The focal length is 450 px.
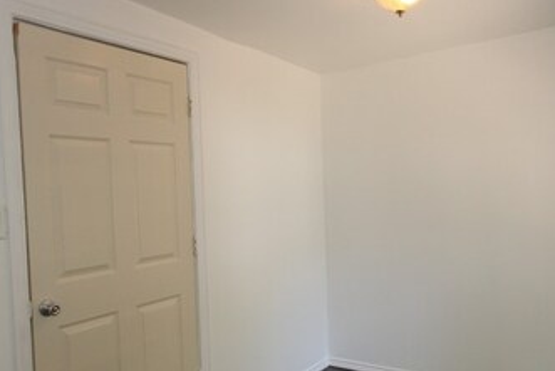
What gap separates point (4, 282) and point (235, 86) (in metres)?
1.72

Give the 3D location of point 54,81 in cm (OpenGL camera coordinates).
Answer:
(-94, 44, -196)

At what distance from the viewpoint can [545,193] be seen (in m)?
2.83

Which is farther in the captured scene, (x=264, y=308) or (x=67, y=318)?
(x=264, y=308)

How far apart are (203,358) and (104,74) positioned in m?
1.62

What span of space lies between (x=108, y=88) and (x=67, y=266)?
829mm

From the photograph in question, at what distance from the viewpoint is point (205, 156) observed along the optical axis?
268 cm

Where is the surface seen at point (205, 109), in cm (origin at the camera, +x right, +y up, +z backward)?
(-42, 44, -270)

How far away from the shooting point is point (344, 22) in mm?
2611

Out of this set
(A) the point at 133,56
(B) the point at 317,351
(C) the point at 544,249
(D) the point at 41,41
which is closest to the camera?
(D) the point at 41,41

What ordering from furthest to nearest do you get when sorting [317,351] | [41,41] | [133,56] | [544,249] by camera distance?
[317,351] > [544,249] > [133,56] > [41,41]

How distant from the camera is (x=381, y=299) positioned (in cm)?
348

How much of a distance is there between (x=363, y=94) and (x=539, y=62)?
1218 mm

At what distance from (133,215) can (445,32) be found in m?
2.17

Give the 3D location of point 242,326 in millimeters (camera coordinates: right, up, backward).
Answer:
(-219, -903, -2896)

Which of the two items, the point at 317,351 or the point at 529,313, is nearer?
the point at 529,313

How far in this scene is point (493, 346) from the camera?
3.01 metres

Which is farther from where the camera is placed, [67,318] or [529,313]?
[529,313]

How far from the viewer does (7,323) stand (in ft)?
5.82

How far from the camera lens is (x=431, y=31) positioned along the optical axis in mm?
2801

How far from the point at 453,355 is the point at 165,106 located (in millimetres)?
2572

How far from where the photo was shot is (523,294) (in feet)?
9.53

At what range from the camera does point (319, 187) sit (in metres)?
3.72
